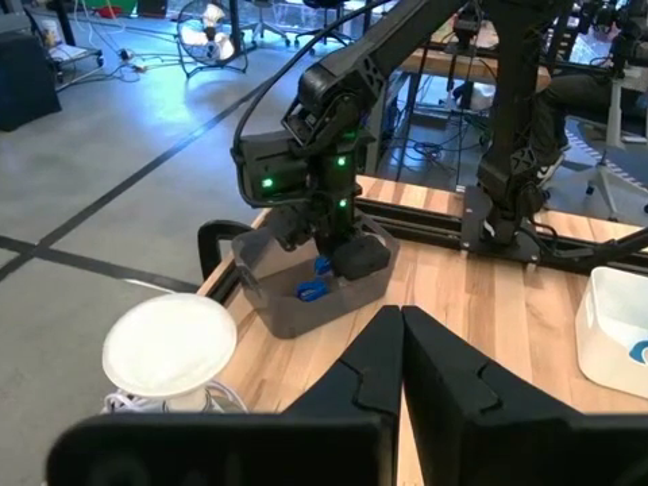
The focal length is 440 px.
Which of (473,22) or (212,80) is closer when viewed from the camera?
(473,22)

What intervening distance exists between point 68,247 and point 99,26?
405.0 centimetres

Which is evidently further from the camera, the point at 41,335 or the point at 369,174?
the point at 369,174

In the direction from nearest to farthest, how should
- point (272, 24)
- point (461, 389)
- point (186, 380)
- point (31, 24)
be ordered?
point (461, 389)
point (186, 380)
point (31, 24)
point (272, 24)

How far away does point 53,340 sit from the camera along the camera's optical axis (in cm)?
160.8

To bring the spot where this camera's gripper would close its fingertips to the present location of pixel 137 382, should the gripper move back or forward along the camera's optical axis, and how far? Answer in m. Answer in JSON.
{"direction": "forward", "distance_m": 0.200}

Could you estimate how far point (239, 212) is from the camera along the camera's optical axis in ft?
7.50

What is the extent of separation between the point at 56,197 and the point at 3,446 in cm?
140.4

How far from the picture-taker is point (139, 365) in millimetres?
318

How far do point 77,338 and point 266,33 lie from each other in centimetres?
437.9

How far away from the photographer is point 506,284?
63.9 centimetres

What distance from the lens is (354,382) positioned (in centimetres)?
6.6

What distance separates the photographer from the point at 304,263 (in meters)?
0.66

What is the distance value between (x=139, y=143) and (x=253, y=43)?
2.51 metres

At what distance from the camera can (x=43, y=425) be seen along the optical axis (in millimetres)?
1352

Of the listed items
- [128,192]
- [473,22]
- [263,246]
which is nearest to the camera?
[263,246]

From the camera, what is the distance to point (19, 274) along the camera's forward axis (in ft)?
6.19

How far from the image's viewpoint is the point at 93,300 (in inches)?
69.62

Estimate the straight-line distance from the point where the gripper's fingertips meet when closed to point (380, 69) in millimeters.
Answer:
395

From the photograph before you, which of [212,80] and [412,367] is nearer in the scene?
[412,367]

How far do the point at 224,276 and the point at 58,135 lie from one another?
2.88 metres

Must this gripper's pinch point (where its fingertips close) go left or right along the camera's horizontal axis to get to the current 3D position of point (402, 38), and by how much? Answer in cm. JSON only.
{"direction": "right", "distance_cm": 6.1}

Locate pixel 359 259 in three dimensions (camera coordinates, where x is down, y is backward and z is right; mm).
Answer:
(20, -505, 43)

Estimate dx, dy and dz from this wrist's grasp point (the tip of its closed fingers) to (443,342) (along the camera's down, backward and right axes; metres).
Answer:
(-0.001, 0.027, 0.003)

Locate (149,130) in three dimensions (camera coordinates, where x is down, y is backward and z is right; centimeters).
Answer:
(-75.6, -304.3, -116.4)

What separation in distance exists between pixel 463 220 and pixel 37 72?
3.31 metres

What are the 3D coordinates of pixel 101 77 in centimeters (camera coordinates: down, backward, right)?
(-139.1, -384.1, -185.7)
